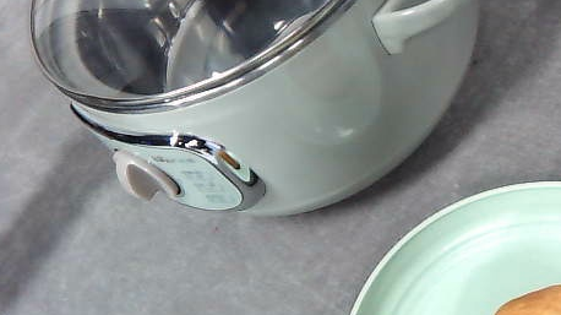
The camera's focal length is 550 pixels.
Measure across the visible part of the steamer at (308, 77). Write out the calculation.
Physical span ~ 22.9 cm
Opposite edges: (47, 77), (463, 77)
Span in the image = 463 - 47 = 416 px
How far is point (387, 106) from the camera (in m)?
0.286
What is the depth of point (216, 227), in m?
0.390
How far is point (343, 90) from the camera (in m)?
0.263
